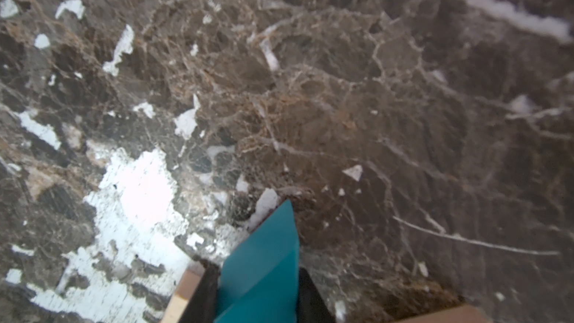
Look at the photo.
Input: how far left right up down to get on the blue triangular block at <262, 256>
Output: right by 0.1in, up by 0.5in
